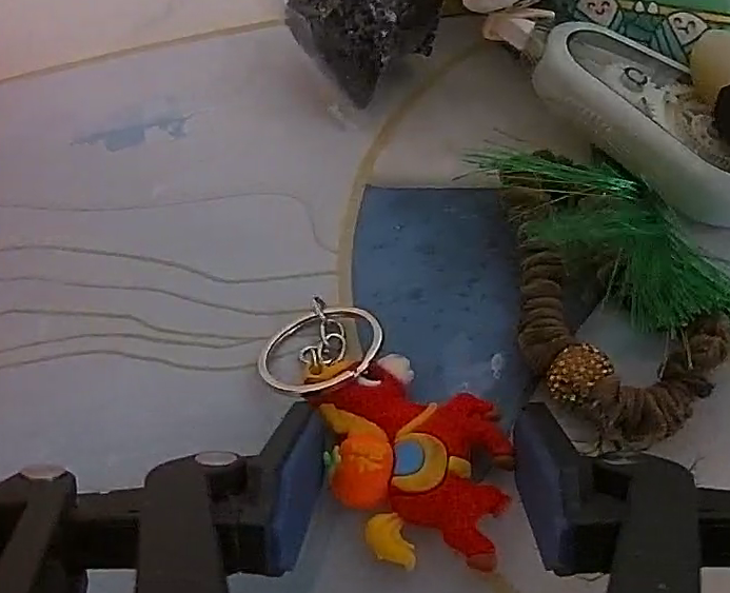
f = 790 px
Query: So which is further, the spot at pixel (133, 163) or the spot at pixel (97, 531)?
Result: spot at pixel (133, 163)
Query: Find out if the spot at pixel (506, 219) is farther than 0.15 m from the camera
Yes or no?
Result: Yes.
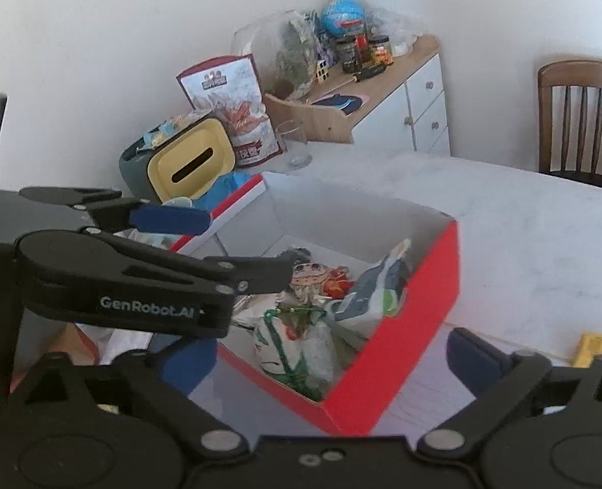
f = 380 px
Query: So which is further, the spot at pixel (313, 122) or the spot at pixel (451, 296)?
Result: spot at pixel (313, 122)
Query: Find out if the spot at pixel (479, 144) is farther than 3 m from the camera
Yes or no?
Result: No.
